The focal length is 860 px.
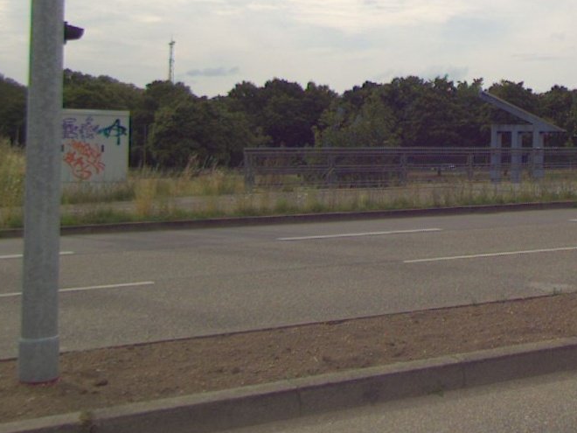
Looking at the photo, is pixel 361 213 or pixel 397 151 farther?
pixel 397 151

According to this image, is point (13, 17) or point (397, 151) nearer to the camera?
point (13, 17)

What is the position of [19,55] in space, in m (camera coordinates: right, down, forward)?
(-1.33, -0.79, 4.58)

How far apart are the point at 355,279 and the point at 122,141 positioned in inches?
570

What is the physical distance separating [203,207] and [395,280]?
358 inches

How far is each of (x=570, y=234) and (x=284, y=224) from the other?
548 centimetres

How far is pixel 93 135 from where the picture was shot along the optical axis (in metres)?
22.0

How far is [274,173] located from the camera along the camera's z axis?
22.5 m

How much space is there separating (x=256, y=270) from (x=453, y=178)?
10719 millimetres

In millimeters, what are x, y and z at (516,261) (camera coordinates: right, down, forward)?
(2623, 513, 9737)

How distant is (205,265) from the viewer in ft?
33.7

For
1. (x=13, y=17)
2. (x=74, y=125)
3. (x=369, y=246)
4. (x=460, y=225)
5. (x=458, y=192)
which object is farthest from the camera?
(x=74, y=125)

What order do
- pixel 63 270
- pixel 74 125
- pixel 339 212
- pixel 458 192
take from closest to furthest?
pixel 63 270, pixel 339 212, pixel 458 192, pixel 74 125

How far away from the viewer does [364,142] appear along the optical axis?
23101 mm

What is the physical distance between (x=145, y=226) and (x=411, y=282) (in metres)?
8.38

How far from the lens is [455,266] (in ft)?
31.0

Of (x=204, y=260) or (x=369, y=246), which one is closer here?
(x=204, y=260)

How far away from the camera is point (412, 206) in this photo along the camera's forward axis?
18.6m

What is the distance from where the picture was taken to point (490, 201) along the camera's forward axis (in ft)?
63.3

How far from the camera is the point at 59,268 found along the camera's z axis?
10.7 meters

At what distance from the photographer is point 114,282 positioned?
918 cm

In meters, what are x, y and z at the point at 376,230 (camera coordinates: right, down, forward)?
(1.42, 0.22, 13.72)

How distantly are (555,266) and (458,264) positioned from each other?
3.58ft
